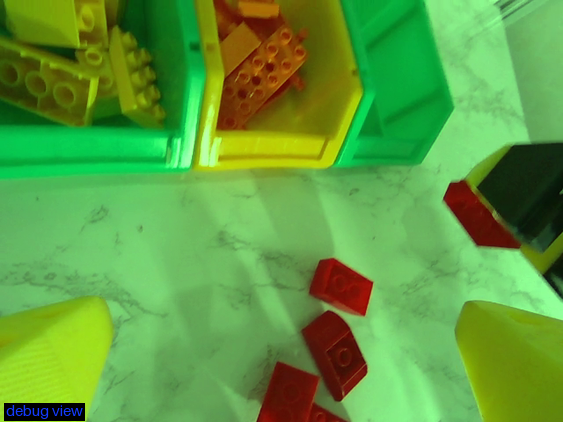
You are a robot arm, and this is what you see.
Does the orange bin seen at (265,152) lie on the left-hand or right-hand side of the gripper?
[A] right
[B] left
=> B
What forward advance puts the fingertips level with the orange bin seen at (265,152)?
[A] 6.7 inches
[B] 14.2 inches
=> A
